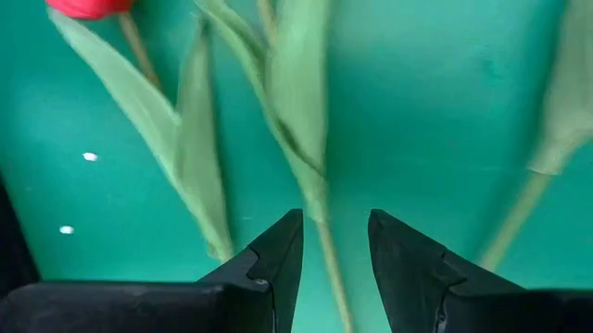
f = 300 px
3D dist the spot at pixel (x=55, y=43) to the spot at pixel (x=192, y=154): 7.2cm
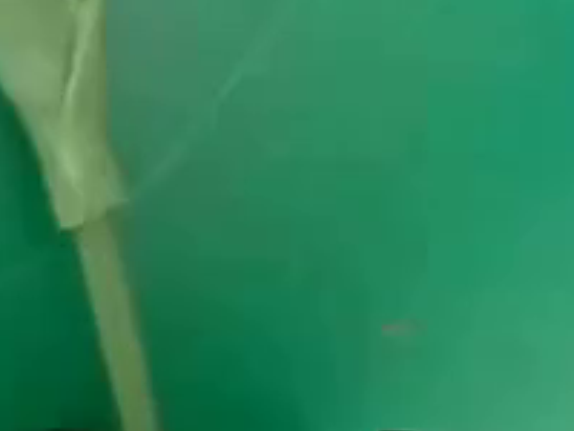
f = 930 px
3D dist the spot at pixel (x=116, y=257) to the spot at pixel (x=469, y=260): 4.9cm
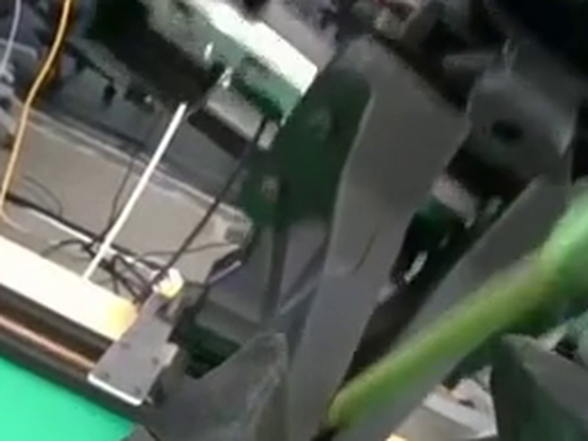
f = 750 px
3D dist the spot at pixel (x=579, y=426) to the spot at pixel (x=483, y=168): 8.5cm
